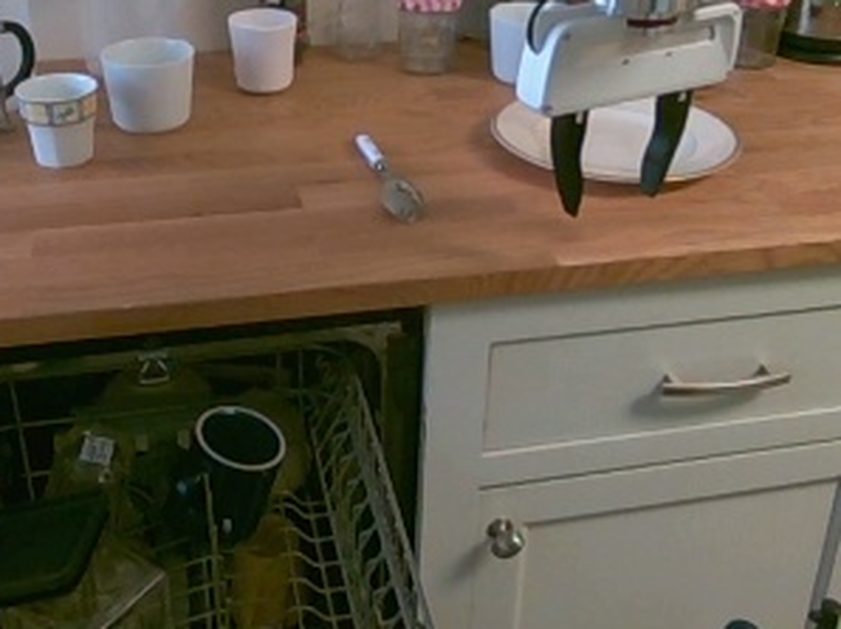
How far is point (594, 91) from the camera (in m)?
0.869
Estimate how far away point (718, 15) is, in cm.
88.7
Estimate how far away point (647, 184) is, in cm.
96.6
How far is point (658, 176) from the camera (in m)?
0.951
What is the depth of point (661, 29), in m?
0.858
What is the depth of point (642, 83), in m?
0.888
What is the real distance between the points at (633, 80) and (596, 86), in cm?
3.6
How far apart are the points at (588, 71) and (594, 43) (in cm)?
2.2
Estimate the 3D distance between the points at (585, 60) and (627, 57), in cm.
3.9
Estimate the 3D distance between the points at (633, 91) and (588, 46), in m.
0.064
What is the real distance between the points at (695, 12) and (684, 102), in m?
0.087
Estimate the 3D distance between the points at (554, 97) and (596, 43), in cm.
5.2
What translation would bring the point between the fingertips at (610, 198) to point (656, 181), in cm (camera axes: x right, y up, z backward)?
4.0, 1.4, -0.6
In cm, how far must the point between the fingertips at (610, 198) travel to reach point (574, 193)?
5.5
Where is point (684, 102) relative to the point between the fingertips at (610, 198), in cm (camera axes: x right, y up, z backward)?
5.5, 7.9, 2.1
